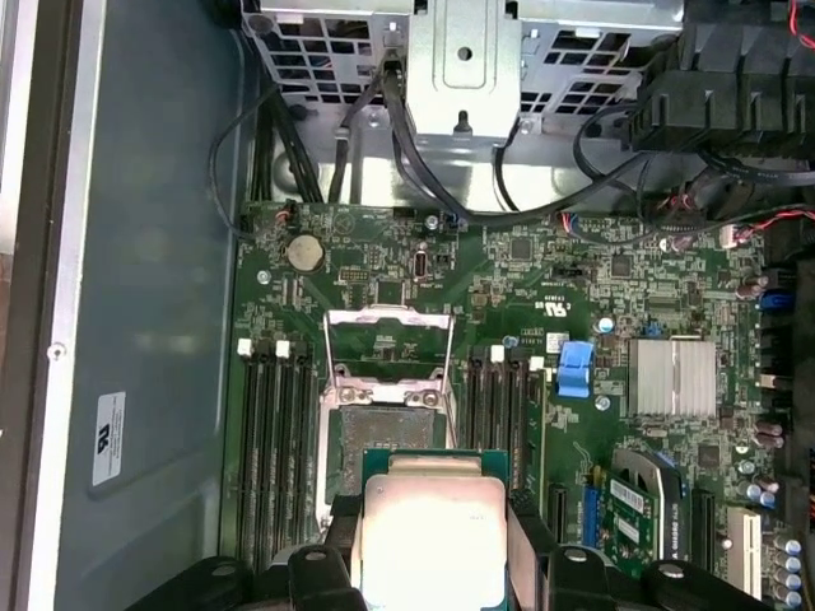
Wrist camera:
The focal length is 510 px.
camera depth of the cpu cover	11.2 inches
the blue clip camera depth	11.1 inches
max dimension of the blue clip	1.2 inches
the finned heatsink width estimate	1.8 inches
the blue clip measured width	0.7 inches
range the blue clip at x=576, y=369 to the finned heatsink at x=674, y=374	2.0 inches
